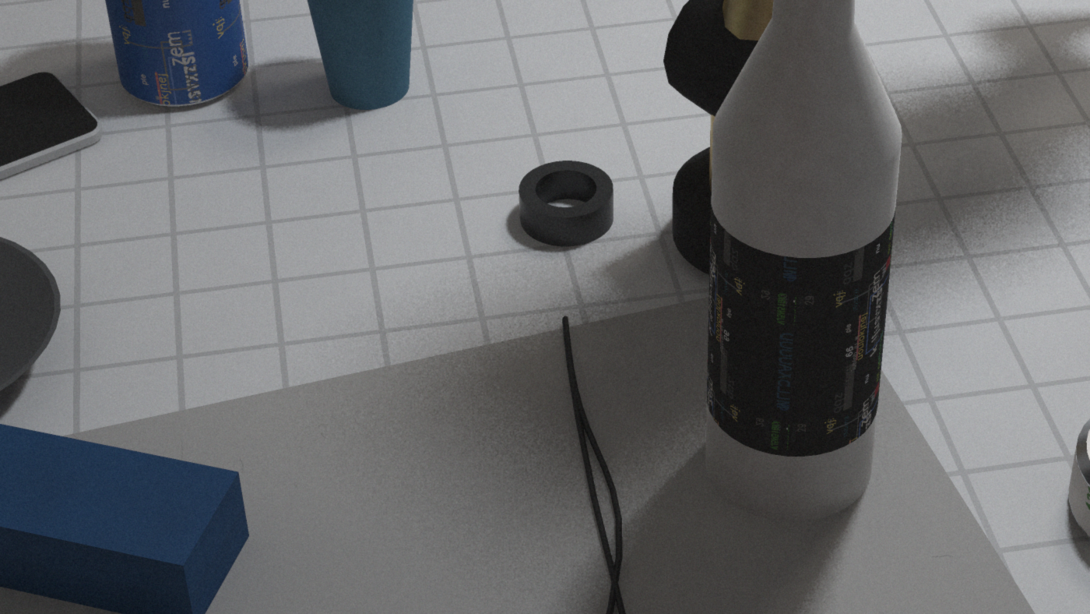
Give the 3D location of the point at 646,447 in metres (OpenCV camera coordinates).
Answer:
(0.047, 0.065, 1.014)

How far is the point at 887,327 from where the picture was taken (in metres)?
1.077

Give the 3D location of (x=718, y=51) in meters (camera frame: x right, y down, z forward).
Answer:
(0.082, -0.121, 1.043)

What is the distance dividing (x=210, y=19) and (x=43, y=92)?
4.40 inches

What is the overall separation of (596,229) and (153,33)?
0.276 metres

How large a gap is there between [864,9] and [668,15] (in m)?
0.116

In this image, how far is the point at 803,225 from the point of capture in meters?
0.868

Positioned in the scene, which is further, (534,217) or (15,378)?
(534,217)

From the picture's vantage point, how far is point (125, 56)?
4.028 feet

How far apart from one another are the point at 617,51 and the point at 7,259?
1.232 ft

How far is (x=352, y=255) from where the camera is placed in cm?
113.4

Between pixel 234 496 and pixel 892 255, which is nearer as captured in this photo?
pixel 234 496

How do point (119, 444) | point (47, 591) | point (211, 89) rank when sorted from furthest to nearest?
point (211, 89), point (119, 444), point (47, 591)

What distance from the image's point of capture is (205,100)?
1.238 meters

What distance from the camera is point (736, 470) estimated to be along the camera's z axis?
96.9 cm

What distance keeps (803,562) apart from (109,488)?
0.303m

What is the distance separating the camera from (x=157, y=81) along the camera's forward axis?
1227 mm

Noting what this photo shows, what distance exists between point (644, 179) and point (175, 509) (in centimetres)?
35.6

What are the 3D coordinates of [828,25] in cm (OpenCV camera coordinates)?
(10.8, -10.7, 83.5)

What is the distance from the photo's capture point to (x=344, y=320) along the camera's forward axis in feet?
3.589

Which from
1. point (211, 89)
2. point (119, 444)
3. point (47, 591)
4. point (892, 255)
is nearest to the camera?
point (47, 591)

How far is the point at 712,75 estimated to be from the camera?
3.431ft
